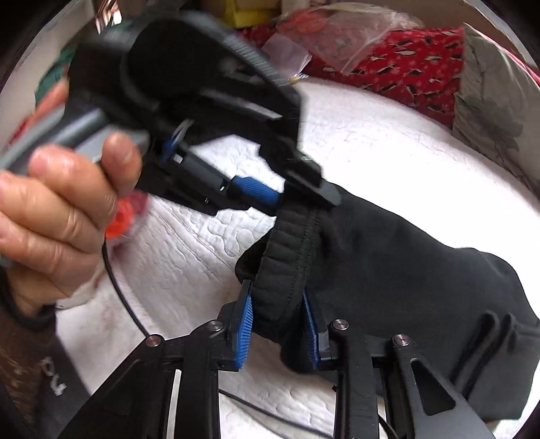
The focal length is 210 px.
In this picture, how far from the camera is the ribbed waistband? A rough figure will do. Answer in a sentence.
In camera coordinates, the ribbed waistband has a depth of 0.11 m.
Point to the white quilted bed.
(371, 142)
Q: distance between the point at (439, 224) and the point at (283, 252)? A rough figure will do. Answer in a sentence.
The Euclidean distance from the point at (439, 224) to the point at (283, 252) measures 0.19 m.
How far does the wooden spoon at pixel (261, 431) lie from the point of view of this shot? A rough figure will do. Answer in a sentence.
I can't see the wooden spoon here.
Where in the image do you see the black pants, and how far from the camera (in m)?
(388, 256), 0.15 m
